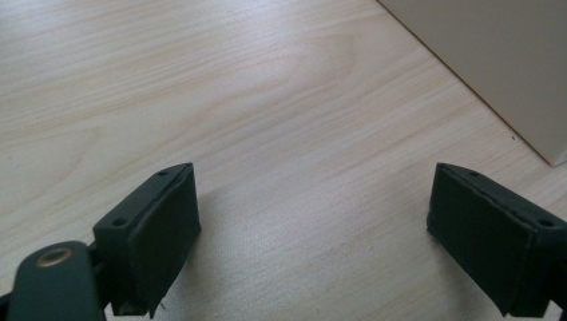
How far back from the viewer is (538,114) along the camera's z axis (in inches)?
5.44

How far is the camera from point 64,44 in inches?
7.35

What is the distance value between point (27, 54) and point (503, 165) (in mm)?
282

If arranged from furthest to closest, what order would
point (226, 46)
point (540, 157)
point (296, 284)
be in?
point (226, 46), point (540, 157), point (296, 284)

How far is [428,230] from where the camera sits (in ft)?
0.411

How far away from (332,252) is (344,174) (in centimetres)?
3.7

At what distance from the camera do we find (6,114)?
0.523 ft

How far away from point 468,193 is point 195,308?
0.105m

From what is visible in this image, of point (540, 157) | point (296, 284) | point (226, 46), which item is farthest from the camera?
point (226, 46)

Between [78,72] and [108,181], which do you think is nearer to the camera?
[108,181]

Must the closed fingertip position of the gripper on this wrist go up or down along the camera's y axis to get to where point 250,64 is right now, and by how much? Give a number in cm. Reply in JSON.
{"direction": "up", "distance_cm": 6.5}

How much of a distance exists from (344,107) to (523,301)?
11.2 centimetres

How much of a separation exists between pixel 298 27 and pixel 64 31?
0.157 meters

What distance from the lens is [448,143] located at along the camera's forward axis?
0.148 meters

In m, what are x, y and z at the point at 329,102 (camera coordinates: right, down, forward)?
(0.025, -0.032, 0.161)

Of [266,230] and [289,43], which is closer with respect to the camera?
[266,230]

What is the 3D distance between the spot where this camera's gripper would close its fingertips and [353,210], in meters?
0.032

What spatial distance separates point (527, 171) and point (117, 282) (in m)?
0.176

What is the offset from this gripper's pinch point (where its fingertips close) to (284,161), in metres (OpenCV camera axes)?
(-0.009, -0.007, 0.030)

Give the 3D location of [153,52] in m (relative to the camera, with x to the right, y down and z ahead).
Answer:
(-0.082, -0.068, 0.182)

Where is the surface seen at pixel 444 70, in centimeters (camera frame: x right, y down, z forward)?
(9.6, -5.4, 17.3)

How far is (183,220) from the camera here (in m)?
0.086

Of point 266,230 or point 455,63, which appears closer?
point 266,230

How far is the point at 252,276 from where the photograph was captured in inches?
4.67

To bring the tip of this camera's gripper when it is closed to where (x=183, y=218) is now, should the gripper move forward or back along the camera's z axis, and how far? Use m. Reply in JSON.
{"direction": "back", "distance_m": 0.027}

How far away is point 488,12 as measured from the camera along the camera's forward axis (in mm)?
142

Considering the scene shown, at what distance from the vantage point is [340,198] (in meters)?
0.134
